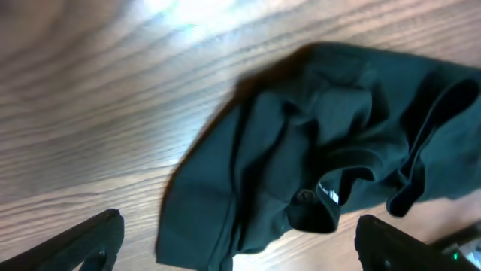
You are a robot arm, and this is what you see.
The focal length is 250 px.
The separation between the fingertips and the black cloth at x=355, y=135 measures 5.1 in.
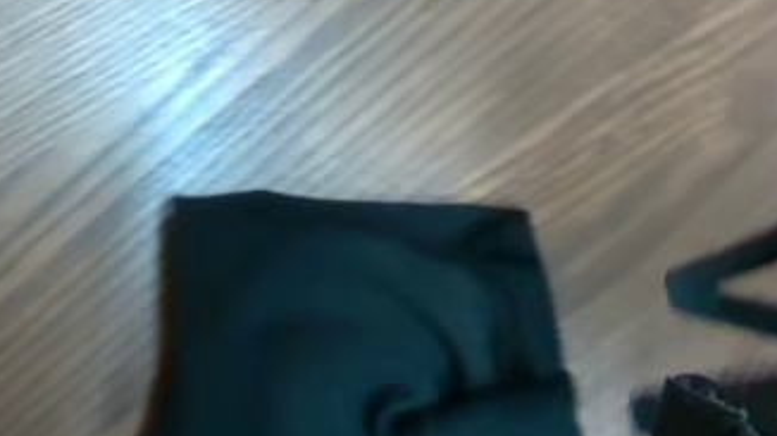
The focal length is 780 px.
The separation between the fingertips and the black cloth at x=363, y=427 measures 8.3 in.
